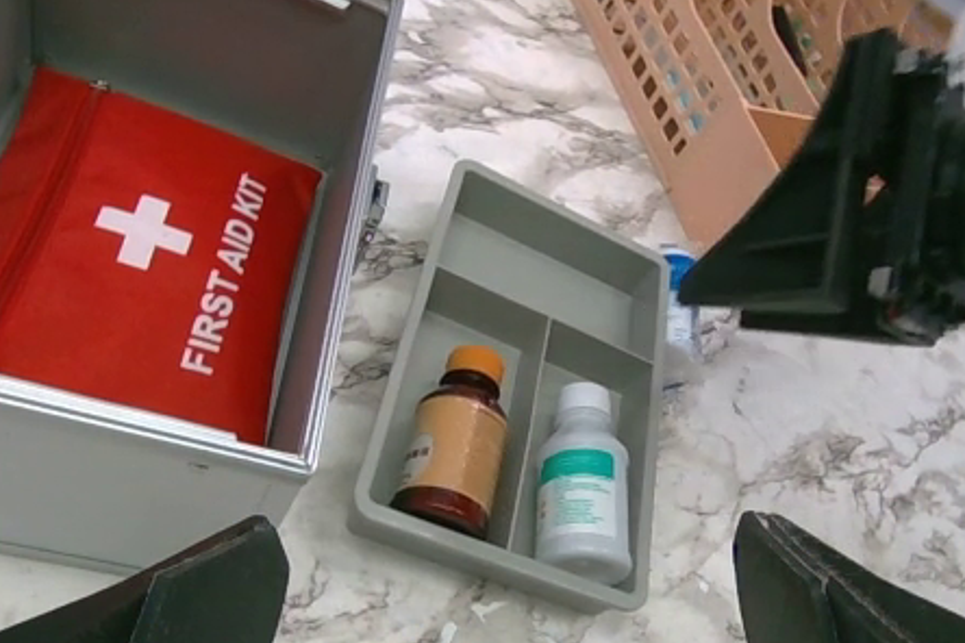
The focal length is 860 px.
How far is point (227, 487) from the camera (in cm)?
26.4
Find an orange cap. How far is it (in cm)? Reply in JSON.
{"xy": [466, 359], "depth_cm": 41.5}
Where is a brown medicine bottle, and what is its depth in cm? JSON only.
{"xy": [461, 424], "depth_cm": 37.9}
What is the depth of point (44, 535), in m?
0.300
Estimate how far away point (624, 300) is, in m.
0.538
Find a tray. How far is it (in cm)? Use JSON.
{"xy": [524, 279], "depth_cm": 50.5}
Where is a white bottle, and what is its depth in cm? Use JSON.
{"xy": [581, 485], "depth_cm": 39.7}
